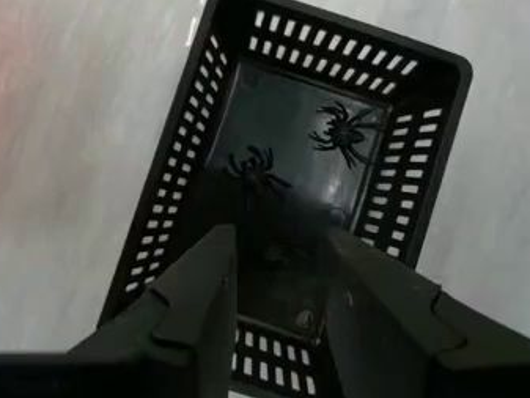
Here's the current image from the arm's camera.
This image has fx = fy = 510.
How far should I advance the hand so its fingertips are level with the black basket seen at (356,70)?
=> approx. 14.1 cm
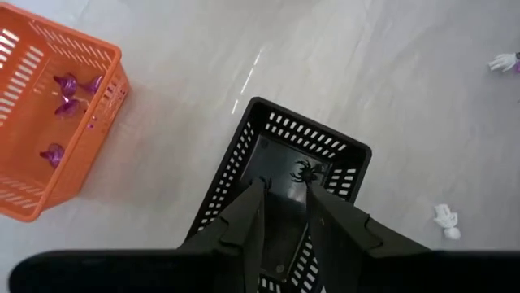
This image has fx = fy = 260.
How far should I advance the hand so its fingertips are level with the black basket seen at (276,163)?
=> approx. 14.9 cm
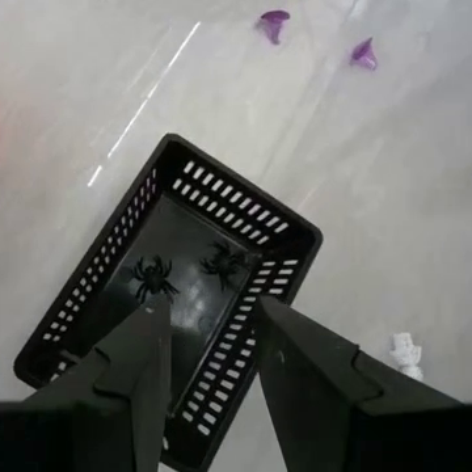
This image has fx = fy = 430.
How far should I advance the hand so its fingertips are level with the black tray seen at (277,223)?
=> approx. 15.4 cm
